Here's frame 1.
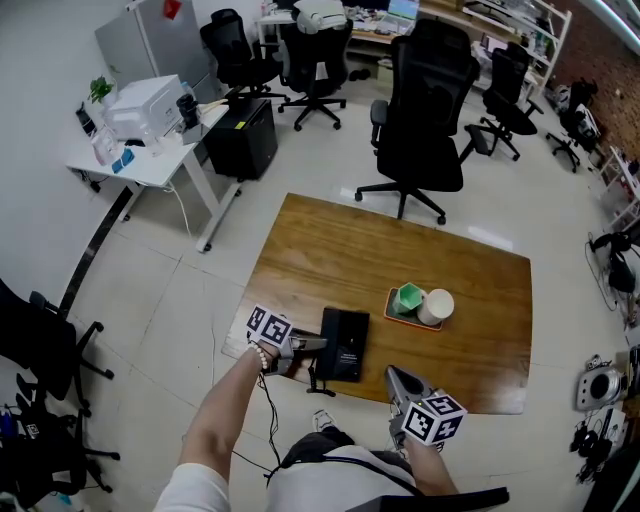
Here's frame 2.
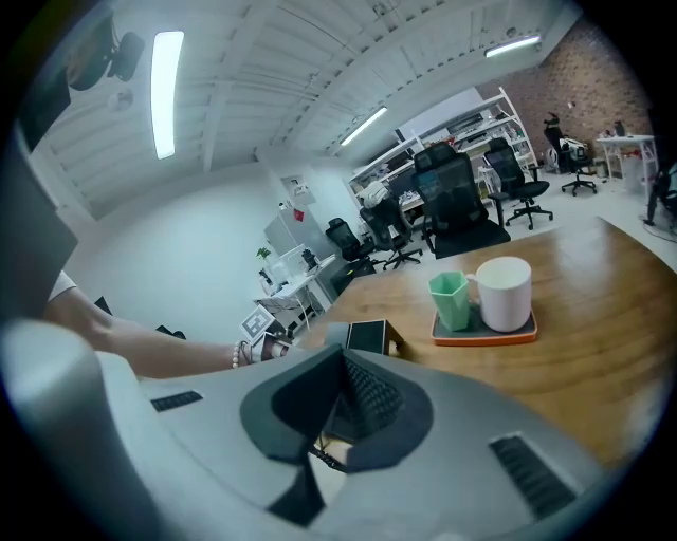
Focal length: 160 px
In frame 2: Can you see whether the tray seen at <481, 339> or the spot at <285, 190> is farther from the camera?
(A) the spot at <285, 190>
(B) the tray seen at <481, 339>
(A)
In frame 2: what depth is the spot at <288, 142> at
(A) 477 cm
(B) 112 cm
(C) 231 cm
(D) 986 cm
(C)
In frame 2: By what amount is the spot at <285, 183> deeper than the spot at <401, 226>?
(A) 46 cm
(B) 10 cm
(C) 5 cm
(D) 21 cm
(A)
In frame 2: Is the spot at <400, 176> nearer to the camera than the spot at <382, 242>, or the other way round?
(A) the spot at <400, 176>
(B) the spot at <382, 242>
(B)
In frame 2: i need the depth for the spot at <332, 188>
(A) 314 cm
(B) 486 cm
(A)
